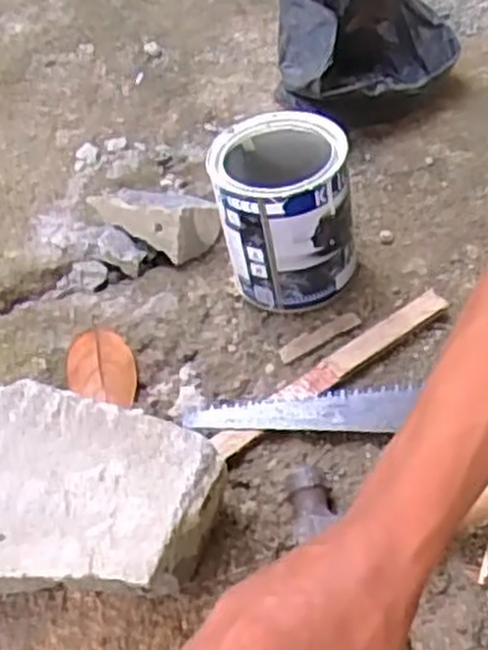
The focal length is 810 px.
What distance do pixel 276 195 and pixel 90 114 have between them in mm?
392

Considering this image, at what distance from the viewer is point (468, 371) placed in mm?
338

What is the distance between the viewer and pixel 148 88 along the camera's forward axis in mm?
939

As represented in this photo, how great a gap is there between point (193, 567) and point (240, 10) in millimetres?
726

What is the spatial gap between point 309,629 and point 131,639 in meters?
0.234

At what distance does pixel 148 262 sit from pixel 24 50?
1.382 ft

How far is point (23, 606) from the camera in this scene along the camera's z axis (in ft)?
1.832

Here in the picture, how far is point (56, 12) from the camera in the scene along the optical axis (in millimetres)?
1052

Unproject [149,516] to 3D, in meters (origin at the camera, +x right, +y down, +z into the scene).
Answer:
(-0.057, 0.117, 0.508)

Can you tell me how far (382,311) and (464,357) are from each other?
34.1cm

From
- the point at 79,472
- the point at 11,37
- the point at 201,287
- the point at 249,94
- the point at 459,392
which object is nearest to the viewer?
the point at 459,392

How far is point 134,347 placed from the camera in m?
0.693

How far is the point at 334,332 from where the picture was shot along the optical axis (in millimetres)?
667

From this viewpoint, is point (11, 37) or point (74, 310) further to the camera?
point (11, 37)

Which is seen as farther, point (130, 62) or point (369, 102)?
point (130, 62)

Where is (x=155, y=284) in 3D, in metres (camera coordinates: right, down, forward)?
(-0.078, -0.037, 0.735)

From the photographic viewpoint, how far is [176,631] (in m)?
0.534

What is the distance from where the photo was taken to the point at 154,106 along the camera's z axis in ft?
3.012

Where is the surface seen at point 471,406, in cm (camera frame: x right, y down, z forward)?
(9.5, 3.4, 33.5)

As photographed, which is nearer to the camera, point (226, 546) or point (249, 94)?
point (226, 546)

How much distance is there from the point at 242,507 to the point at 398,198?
34.5 centimetres

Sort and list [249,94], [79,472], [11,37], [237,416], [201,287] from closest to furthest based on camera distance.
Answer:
[79,472] → [237,416] → [201,287] → [249,94] → [11,37]

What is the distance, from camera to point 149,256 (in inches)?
29.79
